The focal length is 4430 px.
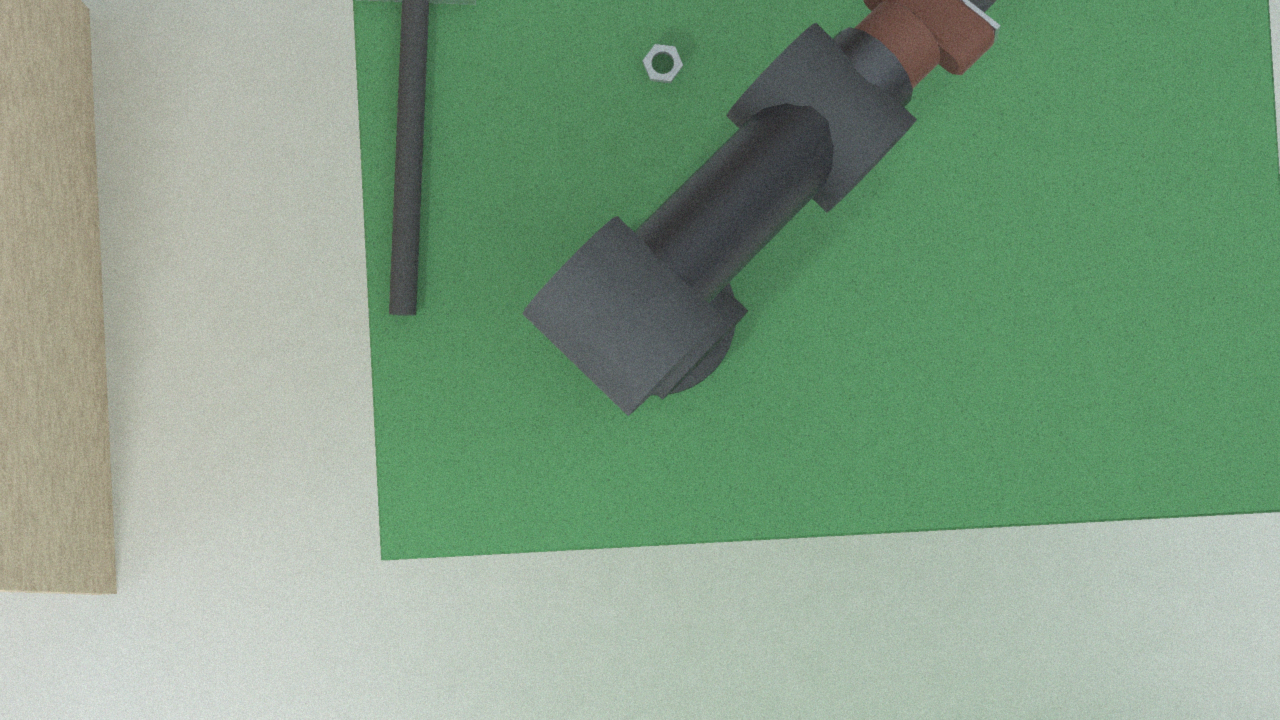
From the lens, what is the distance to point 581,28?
4065 mm

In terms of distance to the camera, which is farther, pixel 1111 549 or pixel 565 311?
pixel 1111 549

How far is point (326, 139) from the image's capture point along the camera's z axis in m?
4.81

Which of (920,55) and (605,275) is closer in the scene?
(605,275)

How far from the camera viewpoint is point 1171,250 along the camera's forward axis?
13.300 feet

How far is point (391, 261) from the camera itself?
4.04 metres

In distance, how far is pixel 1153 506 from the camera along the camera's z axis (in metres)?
4.04

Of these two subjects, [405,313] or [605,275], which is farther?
[405,313]

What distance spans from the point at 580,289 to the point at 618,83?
1.873ft

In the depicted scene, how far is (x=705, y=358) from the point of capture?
4.01 metres

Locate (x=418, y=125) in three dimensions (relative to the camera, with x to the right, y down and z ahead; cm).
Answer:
(-20.2, -21.4, 403.7)

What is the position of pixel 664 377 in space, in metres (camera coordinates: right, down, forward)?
(0.020, 0.014, 3.558)

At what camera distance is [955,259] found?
4053mm

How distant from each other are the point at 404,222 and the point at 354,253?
77.7 centimetres

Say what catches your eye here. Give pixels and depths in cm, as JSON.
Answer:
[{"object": "nut", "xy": [669, 52], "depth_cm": 404.7}]

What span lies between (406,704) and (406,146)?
932 millimetres

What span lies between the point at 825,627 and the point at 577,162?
2.942 feet

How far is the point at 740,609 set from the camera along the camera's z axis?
477.9 cm
